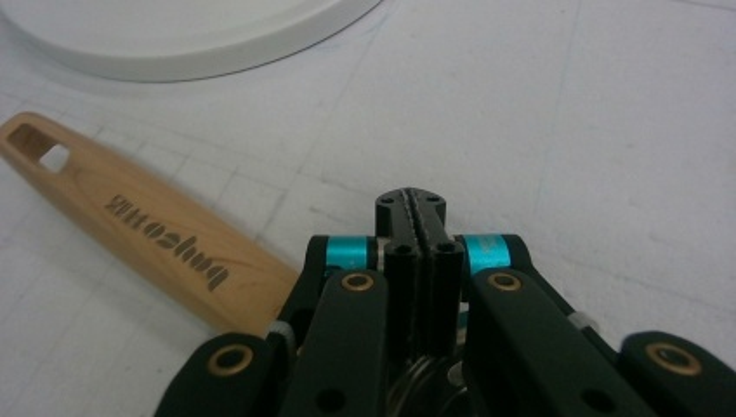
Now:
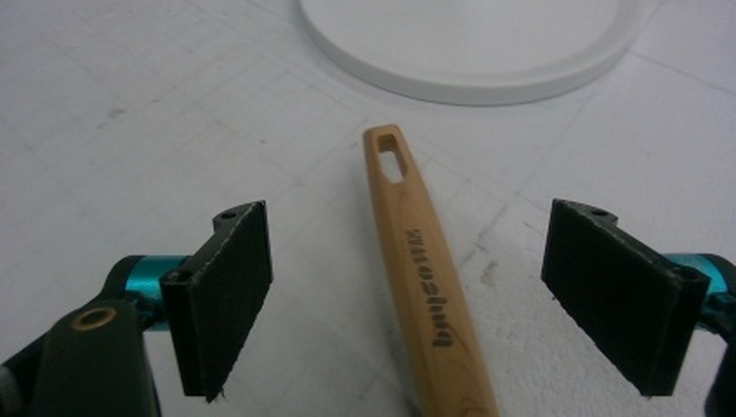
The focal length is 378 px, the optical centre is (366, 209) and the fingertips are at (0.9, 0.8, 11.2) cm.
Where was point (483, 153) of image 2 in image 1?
[254, 130]
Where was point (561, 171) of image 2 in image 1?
[351, 126]
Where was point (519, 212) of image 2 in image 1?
[303, 196]
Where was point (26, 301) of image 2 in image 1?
out of view
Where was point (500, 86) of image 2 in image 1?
[258, 36]
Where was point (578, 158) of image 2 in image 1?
[372, 103]
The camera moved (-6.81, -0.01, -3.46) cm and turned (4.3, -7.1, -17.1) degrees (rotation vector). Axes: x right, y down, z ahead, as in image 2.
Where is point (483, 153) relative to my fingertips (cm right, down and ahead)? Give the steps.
In image 1: (254, 130)
Lens distortion: small
Without the rotation = (254, 130) rotated by (-4.3, 7.1, 17.1) degrees = (327, 139)
Disparity in x = 327 - 483 = -156 px
Pixels from centre = 327 - 366 = -39 px
Depth = (focal length * move right - pixels from centre * move ahead) / disparity = (378 * (-6.81) - (-39) * (-3.46)) / (-156) = (-2574.18 - 134.94) / (-156) = -2709.12 / (-156) = 17.4 cm
Right of the camera = (x - centre x) * depth / focal length = (483 - 366) * 17.4 / 378 = 5.4 cm
Down from the camera = (y - centre y) * depth / focal length = (153 - 209) * 17.4 / 378 = -2.6 cm
From the fingertips = (right, down, depth) - fingertips = (5.4, -2.6, 17.4) - (0.9, 0.8, 11.2) = (4.5, -3.4, 6.2) cm
Would the fingertips close on that exact spot? no
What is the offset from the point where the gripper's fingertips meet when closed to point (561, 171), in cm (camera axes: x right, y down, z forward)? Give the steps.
In image 1: (351, 126)
Lens distortion: small
Without the rotation = (351, 126) rotated by (-4.3, 7.1, 17.1) degrees = (418, 161)
Disparity in x = 418 - 561 = -143 px
Pixels from centre = 418 - 366 = 52 px
Depth = (focal length * move right - pixels from centre * move ahead) / disparity = (378 * (-6.81) - 52 * (-3.46)) / (-143) = (-2574.18 - (-179.92)) / (-143) = -2394.26 / (-143) = 16.7 cm
Right of the camera = (x - centre x) * depth / focal length = (561 - 366) * 16.7 / 378 = 8.6 cm
Down from the camera = (y - centre y) * depth / focal length = (171 - 209) * 16.7 / 378 = -1.7 cm
From the fingertips = (right, down, depth) - fingertips = (8.6, -1.7, 16.7) - (0.9, 0.8, 11.2) = (7.7, -2.5, 5.5) cm
Would the fingertips close on that exact spot? no
